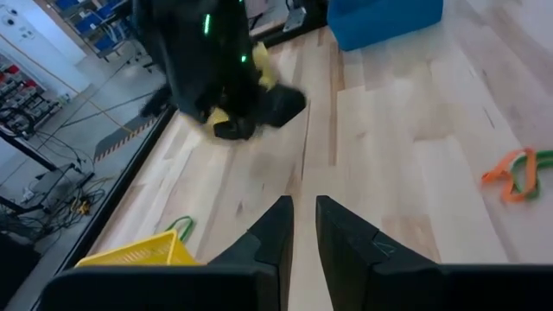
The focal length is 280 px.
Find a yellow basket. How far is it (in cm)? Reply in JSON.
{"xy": [160, 250], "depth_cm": 31.3}
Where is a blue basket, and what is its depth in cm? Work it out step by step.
Position in the image: (365, 21)
Endpoints: (329, 25), (429, 25)
Span in the image = 429 − 329 = 100 px
Real span ≈ 16.5 cm
Depth = focal length × real span / span in the image = 280 × 16.5 / 100 = 46.2 cm
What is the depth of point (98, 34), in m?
5.027
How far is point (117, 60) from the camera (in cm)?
548.0
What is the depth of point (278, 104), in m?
0.306
